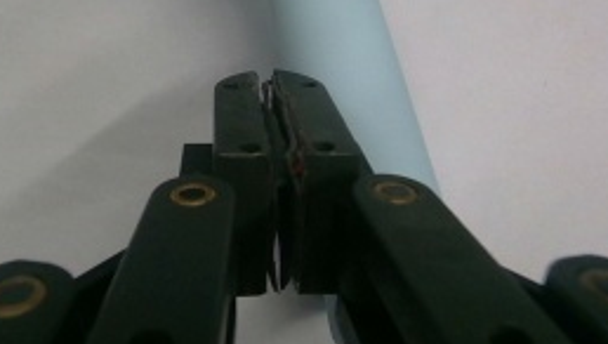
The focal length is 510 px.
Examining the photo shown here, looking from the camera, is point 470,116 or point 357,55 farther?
point 470,116

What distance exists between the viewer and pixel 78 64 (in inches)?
4.56

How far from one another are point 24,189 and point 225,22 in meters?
0.063

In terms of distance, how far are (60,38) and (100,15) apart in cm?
1.1

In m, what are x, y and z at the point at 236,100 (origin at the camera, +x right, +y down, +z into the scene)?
(-0.013, -0.013, 0.094)

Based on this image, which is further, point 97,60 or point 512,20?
point 512,20

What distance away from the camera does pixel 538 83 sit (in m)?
0.145

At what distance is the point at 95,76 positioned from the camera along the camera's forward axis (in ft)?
0.383

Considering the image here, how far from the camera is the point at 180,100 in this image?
122 millimetres

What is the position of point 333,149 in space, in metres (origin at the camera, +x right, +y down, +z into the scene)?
(0.004, -0.004, 0.080)

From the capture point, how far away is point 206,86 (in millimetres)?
123

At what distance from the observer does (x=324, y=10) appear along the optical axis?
0.096 meters

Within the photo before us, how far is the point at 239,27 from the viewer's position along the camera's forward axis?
0.125m

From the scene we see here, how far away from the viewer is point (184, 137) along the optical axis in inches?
4.80

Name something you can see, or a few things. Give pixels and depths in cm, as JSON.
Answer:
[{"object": "handle", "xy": [333, 20], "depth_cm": 9.6}]

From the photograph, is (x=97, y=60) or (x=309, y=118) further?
(x=97, y=60)

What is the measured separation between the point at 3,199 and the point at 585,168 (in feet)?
0.489

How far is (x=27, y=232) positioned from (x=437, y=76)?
109 mm
